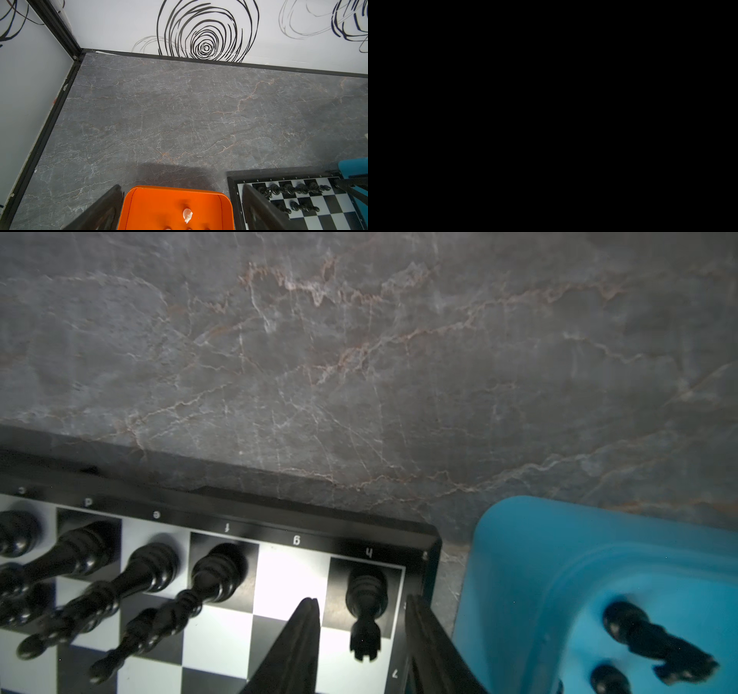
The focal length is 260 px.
1. Where is the black rook at (366, 583) left-right relative to the gripper fingers, and how far, in centimeters? Tell me briefly.
Roughly 0.4cm right.
2. Along the tool's pointing axis, how far past the tip is the black rook at (366, 583), in centimeters? Tell me briefly.
About 1.3cm.
